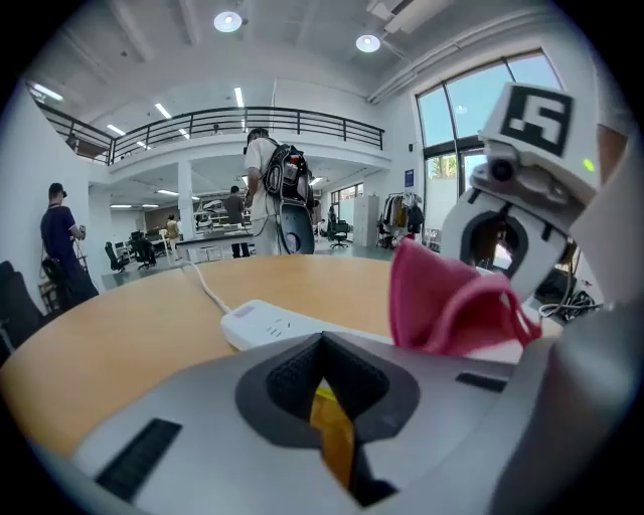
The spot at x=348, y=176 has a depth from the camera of 5874 millimetres.
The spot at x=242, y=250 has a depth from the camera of 3234 millimetres.
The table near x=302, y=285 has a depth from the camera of 326 millimetres.
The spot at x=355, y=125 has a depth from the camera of 3860 millimetres.
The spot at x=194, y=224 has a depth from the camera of 2995 millimetres.
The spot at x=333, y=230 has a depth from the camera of 6115 millimetres.
